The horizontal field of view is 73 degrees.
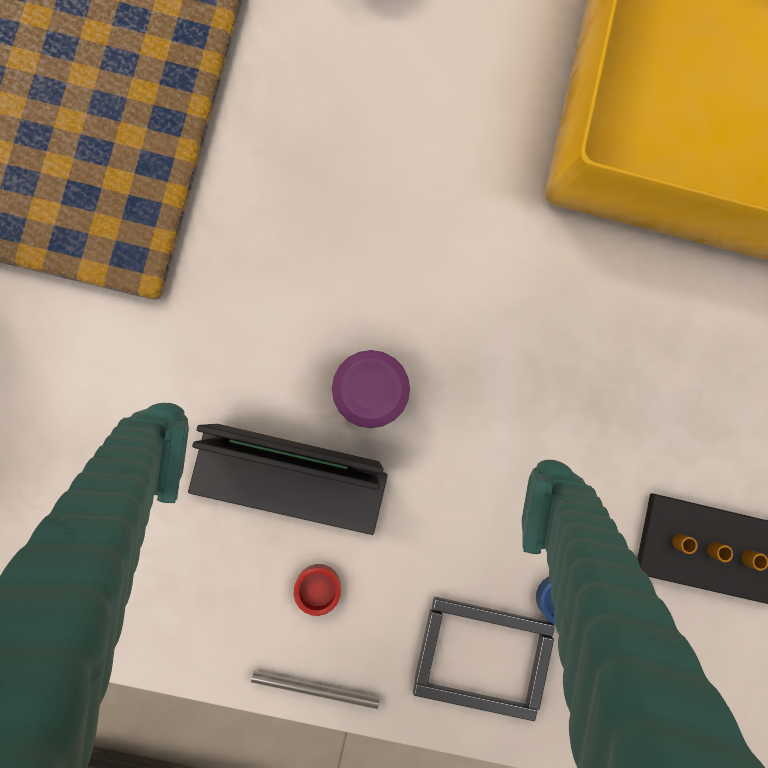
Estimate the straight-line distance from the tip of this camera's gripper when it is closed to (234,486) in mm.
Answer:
233

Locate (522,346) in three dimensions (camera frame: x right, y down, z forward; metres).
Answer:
(0.139, -0.038, 0.521)

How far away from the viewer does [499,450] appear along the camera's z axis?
1.686ft

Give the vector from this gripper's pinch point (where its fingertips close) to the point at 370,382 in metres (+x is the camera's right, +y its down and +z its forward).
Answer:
(0.003, -0.052, 0.160)

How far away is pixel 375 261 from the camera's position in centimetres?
51.8

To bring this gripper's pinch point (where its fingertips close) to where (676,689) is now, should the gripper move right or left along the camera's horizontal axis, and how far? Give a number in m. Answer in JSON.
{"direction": "right", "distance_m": 0.069}

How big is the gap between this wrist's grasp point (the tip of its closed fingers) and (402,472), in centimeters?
21.4

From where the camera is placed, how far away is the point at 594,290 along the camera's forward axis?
0.529 m

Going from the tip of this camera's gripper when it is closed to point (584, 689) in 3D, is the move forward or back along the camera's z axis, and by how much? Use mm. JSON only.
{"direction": "back", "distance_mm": 183}

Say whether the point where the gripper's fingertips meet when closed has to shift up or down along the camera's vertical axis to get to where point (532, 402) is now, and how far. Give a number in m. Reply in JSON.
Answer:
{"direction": "up", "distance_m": 0.032}

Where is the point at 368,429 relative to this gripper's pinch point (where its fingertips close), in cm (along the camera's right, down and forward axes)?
(-0.1, -0.6, 20.9)

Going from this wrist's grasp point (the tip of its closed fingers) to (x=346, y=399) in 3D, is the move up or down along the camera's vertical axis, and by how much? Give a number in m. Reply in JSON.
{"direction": "up", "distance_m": 0.037}

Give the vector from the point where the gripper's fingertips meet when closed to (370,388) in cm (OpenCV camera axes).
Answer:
(0.3, -4.7, 15.9)

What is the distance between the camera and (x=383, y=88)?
20.82 inches

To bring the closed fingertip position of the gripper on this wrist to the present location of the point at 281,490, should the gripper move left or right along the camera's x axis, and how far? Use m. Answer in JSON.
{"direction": "left", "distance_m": 0.082}

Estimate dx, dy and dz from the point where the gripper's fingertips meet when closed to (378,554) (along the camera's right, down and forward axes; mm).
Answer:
(9, 114, 203)

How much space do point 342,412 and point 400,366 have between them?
0.215 feet

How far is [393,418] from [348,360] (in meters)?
0.065

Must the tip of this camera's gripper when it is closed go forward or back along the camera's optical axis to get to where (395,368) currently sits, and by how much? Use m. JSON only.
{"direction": "forward", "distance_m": 0.160}

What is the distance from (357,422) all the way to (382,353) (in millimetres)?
65
